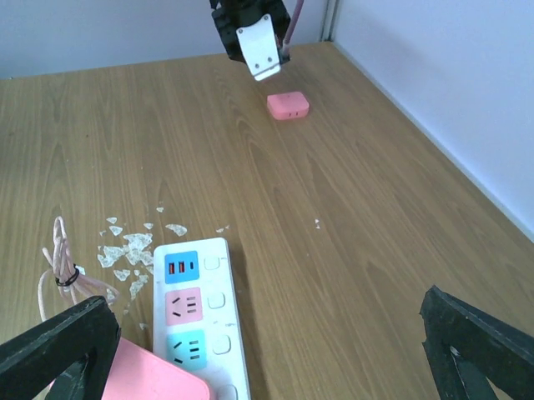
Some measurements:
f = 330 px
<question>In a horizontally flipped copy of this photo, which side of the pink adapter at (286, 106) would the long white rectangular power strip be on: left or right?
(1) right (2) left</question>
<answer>(1)</answer>
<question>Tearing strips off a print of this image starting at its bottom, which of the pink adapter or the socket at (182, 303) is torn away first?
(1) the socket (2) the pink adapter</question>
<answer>(1)</answer>
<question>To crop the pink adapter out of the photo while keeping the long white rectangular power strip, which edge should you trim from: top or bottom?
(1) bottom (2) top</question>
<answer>(2)</answer>
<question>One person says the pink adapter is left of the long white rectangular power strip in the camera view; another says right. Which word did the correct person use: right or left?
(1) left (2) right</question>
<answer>(2)</answer>
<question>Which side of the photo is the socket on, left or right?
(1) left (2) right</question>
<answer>(1)</answer>
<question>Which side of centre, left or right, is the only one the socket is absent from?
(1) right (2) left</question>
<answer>(1)</answer>
